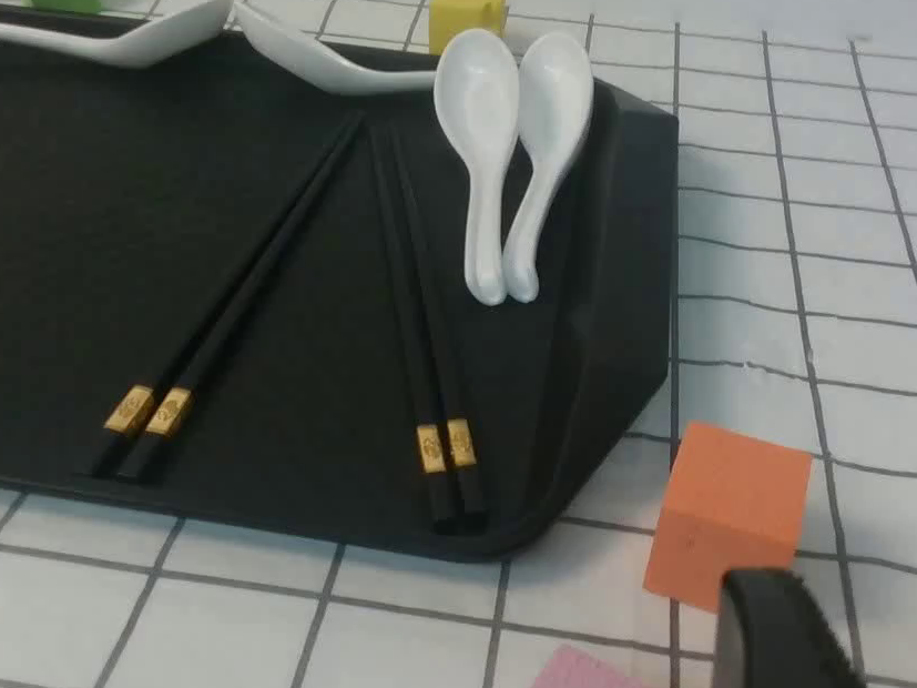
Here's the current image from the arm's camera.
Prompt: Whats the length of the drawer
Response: I can't spot any drawer.

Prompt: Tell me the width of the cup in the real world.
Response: I can't tell, because I don't see any cup.

